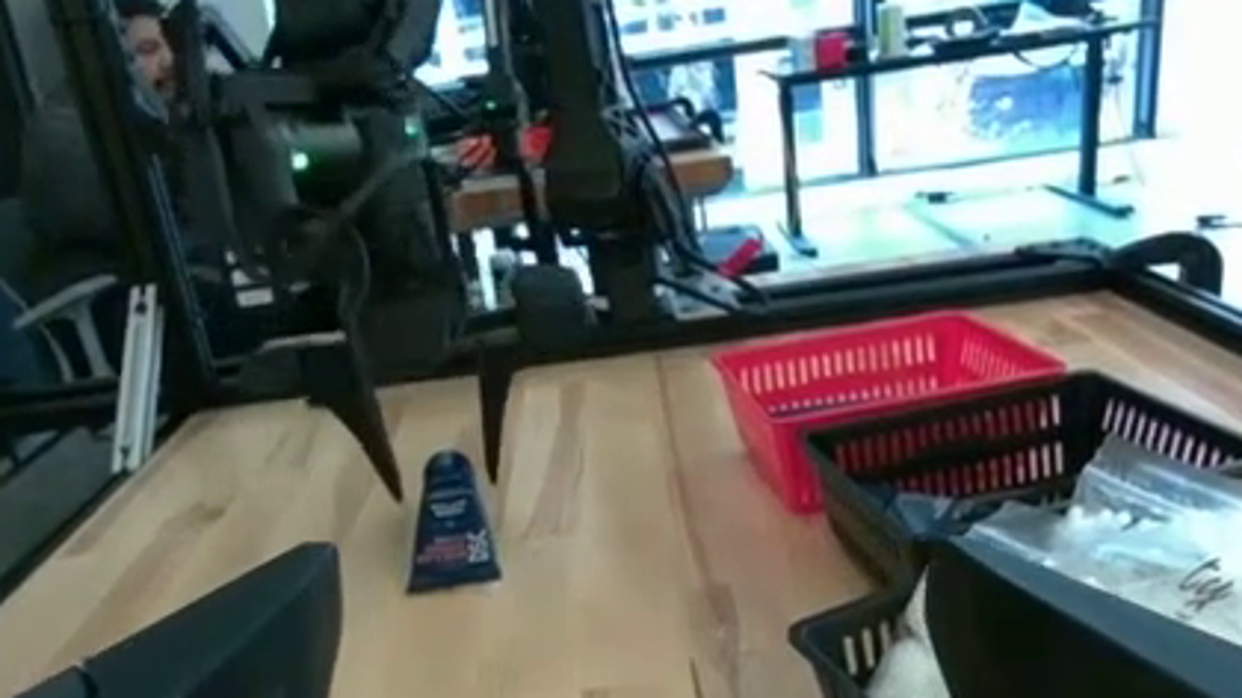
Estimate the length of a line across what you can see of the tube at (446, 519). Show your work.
True size ≈ 3.8 cm
Endpoints: (415, 524), (488, 513)
Size in pixels = √((488 − 415)² + (524 − 513)²) = 74 px
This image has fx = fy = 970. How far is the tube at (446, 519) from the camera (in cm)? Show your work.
Distance from the camera = focal length × true size / size in pixels = 970 × 3.8 / 74 = 49.8 cm
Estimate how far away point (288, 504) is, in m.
0.587
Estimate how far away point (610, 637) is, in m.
0.414
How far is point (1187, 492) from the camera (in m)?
0.323
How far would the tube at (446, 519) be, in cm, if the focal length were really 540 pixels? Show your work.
Distance from the camera = focal length × true size / size in pixels = 540 × 3.8 / 74 = 27.7 cm
